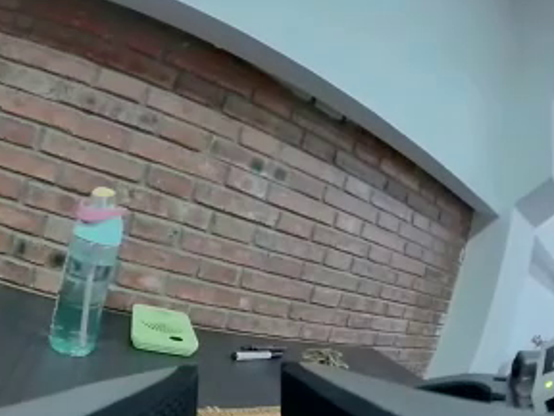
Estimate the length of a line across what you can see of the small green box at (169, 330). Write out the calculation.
Actual size ≈ 12.9 cm
Edge pixels: (132, 325), (195, 335)
Apparent size = sqrt((195 - 132)^2 + (335 - 325)^2) = 64 px
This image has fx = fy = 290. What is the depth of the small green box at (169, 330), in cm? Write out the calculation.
Depth = focal length * actual size / apparent size = 290 * 12.9 / 64 = 58.5 cm
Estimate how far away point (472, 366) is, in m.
1.008
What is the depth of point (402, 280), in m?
1.017
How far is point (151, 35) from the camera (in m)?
0.601
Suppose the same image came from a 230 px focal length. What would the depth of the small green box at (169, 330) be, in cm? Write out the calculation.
Depth = focal length * actual size / apparent size = 230 * 12.9 / 64 = 46.4 cm
